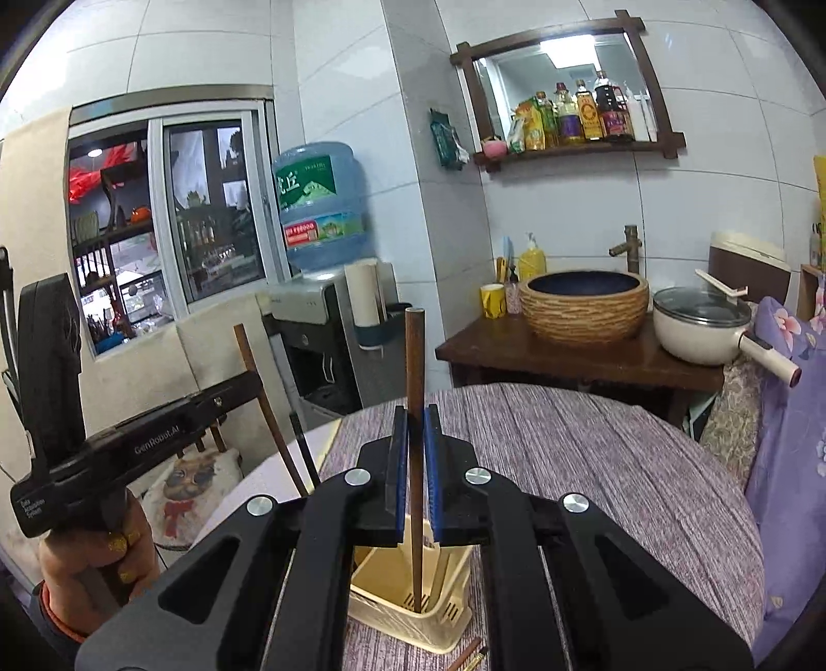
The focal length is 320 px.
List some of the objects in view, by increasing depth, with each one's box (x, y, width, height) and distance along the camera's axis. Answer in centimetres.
glass sauce bottle: [595, 70, 38, 71]; 62.4 cm
woven basin sink: [520, 270, 129, 76]; 64.1 cm
glass sauce bottle: [576, 79, 28, 61]; 70.4 cm
glass sauce bottle: [556, 82, 29, 62]; 74.7 cm
glass sauce bottle: [535, 91, 25, 57]; 76.7 cm
bronze faucet: [609, 226, 33, 48]; 77.1 cm
blue water jug: [273, 142, 101, 130]; 78.1 cm
paper towel roll: [344, 258, 42, 69]; 81.0 cm
yellow soap bottle: [518, 233, 29, 48]; 102.2 cm
yellow mug: [480, 283, 26, 36]; 104.8 cm

